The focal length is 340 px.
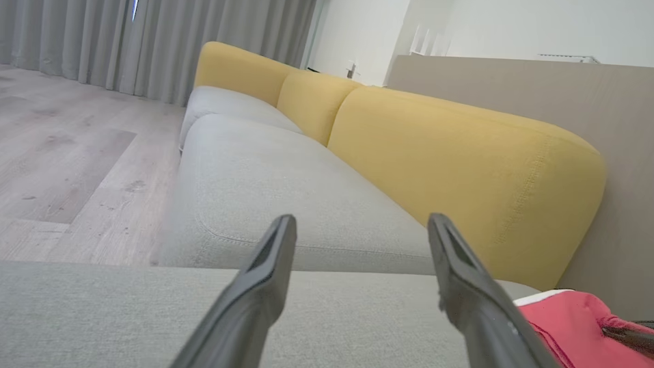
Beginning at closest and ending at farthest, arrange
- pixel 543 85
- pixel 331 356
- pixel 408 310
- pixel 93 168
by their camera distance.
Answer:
pixel 331 356 < pixel 408 310 < pixel 543 85 < pixel 93 168

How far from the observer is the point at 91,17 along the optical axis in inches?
113.34

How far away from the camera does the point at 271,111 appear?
6.884 feet

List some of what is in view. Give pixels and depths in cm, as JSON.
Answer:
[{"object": "grey sofa seat", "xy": [346, 340], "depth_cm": 29.7}, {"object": "red garment", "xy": [570, 347], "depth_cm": 34.0}]

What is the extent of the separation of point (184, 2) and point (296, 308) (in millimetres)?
3439

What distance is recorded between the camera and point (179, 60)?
3.189 meters

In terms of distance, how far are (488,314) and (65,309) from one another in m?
0.308

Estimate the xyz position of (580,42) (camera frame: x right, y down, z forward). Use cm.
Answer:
(96.4, -54.5, 118.7)

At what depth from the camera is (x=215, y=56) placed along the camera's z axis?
2.547 meters

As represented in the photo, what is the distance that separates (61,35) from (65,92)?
0.757m

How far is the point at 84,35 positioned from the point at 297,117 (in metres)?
2.110

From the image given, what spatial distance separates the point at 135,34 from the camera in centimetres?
301.1

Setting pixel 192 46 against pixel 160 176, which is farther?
pixel 192 46

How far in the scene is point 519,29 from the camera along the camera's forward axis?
4.742 feet

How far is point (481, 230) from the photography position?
0.730 metres

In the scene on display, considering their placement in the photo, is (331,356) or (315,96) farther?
(315,96)

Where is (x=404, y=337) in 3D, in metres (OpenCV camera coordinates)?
(0.077, 0.154, 0.322)

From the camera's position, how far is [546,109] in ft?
3.175
